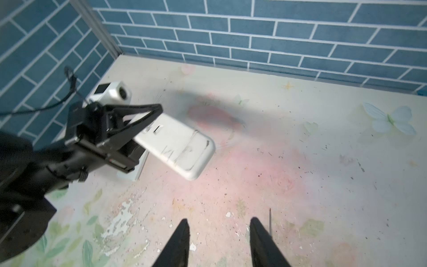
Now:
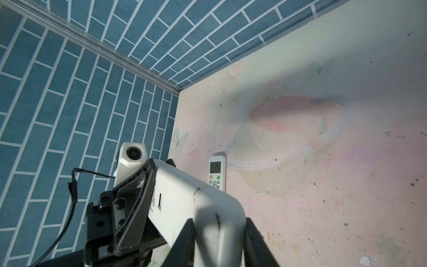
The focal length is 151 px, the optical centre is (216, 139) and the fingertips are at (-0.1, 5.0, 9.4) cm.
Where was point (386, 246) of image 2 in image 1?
[240, 206]
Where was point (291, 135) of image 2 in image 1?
[212, 134]
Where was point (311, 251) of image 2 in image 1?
[201, 210]
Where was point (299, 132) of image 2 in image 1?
[217, 134]
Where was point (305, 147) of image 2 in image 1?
[218, 144]
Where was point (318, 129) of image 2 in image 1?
[228, 136]
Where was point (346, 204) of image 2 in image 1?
[229, 182]
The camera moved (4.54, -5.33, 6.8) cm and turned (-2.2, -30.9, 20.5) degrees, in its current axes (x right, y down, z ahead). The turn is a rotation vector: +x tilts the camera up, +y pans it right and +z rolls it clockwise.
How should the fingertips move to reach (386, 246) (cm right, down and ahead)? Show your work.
In image 1: (240, 206)
Lens distortion: small
With the camera's turn undone = (240, 206) rotated by (2.2, 30.9, -20.5) degrees = (371, 186)
Disparity in y = 186 - 246 = -60 px
Pixels from centre = 186 - 139 = 47 px
Depth = (focal length × move down - pixels from centre × move ahead) / disparity = (151 × (-5.33) - 47 × 6.8) / (-60) = (-804.83 - 319.6) / (-60) = -1124.43 / (-60) = 18.7 cm
Right of the camera ≈ 21.1 cm
Down from the camera ≈ 12.4 cm
Offset = (right, down, depth) - fingertips = (21.1, 12.4, 18.7) - (-0.1, 5.0, 9.4) = (21.2, 7.4, 9.3) cm
Would closing now pinch that exact spot? no
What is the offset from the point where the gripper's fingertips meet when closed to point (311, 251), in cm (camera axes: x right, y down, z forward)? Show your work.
In image 1: (201, 210)
Lens distortion: small
With the camera's turn undone = (201, 210) rotated by (2.2, 30.9, -20.5) degrees = (315, 198)
Disparity in y = 198 - 251 = -53 px
Pixels from centre = 198 - 139 = 59 px
Depth = (focal length × move down - pixels from centre × move ahead) / disparity = (151 × (-5.33) - 59 × 6.8) / (-53) = (-804.83 - 401.2) / (-53) = -1206.03 / (-53) = 22.8 cm
Right of the camera ≈ 14.4 cm
Down from the camera ≈ 15.8 cm
Offset = (right, down, depth) - fingertips = (14.4, 15.8, 22.8) - (-0.1, 5.0, 9.4) = (14.5, 10.8, 13.4) cm
Would closing now pinch that exact spot? no
